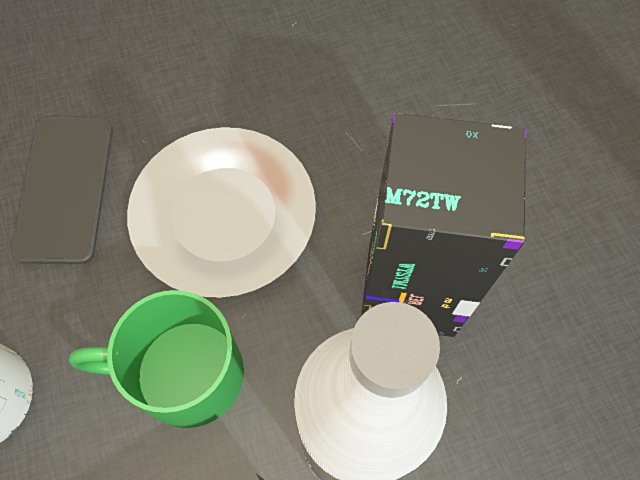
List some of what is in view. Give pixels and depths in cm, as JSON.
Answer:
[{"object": "bottle", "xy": [372, 398], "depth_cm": 24.5}, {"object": "box", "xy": [446, 216], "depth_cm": 35.6}]

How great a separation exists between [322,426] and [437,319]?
0.21 metres

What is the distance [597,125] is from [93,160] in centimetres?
45.8

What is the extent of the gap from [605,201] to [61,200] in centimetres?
47.3

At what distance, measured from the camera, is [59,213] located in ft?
1.86

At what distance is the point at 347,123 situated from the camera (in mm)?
611

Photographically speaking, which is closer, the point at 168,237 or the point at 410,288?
the point at 410,288

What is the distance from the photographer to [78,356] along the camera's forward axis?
1.504 ft

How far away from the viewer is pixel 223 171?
587 mm

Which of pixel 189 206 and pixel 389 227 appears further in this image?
pixel 189 206

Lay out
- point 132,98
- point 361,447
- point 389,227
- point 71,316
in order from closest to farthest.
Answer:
point 361,447 < point 389,227 < point 71,316 < point 132,98

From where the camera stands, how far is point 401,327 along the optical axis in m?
0.23

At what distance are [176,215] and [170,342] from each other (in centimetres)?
11.1

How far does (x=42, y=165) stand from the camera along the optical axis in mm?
584

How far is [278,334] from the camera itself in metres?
0.53

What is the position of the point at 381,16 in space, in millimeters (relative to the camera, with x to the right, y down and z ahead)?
(61, -223, 660)

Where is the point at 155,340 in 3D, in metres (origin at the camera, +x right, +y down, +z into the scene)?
(-0.131, 0.080, 0.527)

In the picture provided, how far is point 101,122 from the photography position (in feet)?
1.97
